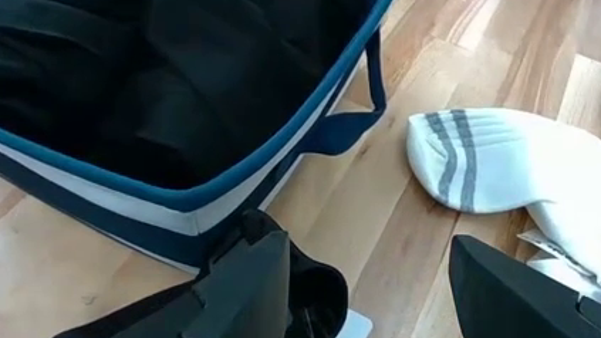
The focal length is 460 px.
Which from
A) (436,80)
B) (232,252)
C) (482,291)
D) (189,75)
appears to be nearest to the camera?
(482,291)

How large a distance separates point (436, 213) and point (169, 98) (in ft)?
0.652

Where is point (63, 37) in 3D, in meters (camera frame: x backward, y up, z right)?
(-0.272, 0.075, -0.135)

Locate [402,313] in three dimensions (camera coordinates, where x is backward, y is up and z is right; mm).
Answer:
(-286, -92, 65)

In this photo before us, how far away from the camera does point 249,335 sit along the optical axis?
0.239ft

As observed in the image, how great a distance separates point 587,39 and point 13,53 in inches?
19.59

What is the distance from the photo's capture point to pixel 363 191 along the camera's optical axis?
1.114ft

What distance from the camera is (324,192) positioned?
33.8cm

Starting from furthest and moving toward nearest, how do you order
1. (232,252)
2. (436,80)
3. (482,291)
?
(436,80), (232,252), (482,291)

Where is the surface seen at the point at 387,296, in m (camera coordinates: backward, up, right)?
(-0.293, -0.082, 0.056)

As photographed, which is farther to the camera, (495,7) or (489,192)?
(495,7)

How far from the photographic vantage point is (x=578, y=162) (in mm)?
318

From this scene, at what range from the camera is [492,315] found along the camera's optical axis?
80 millimetres

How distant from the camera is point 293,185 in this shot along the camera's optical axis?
0.340 metres

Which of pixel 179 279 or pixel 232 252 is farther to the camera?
pixel 179 279

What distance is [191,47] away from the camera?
0.292 meters

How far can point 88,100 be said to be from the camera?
29.1 centimetres

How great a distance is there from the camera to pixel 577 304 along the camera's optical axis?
6.7 cm

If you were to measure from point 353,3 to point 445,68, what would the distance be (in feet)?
0.392

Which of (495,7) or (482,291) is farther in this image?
(495,7)

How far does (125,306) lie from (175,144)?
0.341 ft

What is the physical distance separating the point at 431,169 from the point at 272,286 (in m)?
0.269

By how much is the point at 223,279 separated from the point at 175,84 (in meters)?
0.224
